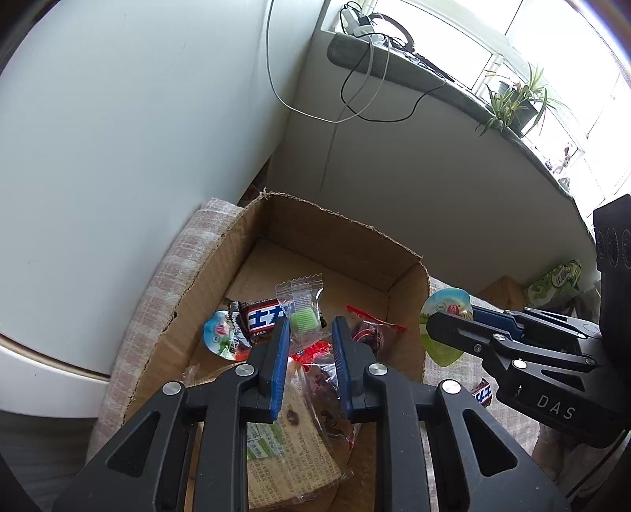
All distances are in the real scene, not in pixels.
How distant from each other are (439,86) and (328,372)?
1.828 feet

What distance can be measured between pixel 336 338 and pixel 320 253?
0.149m

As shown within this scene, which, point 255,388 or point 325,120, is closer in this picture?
point 255,388

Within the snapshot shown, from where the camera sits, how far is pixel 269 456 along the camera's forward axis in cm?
11.8

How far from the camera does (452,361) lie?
132 millimetres

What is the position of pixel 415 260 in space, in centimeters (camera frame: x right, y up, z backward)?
(9.8, 0.1, -21.4)

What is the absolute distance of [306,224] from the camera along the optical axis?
0.226m

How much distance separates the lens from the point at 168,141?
0.520ft

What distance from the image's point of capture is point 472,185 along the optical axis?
0.522 m

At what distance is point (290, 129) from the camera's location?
0.548 m

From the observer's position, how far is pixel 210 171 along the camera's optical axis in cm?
26.6

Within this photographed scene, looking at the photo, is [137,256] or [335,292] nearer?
[137,256]

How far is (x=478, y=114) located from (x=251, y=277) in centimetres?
58.3

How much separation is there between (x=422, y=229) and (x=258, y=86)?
0.600 metres

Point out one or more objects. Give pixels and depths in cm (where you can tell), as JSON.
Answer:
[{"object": "plant", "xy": [517, 106]}, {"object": "small round blue-lidded cup", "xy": [219, 335], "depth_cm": 16.9}, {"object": "clear-wrapped green candy", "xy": [303, 315]}, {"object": "red-trimmed clear packet", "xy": [369, 335]}, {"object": "open cardboard box", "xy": [343, 221], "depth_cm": 21.4}]

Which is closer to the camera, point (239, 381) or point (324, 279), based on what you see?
point (239, 381)

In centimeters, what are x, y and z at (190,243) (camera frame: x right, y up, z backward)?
(-12.3, 1.9, -22.9)

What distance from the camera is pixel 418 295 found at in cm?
20.3
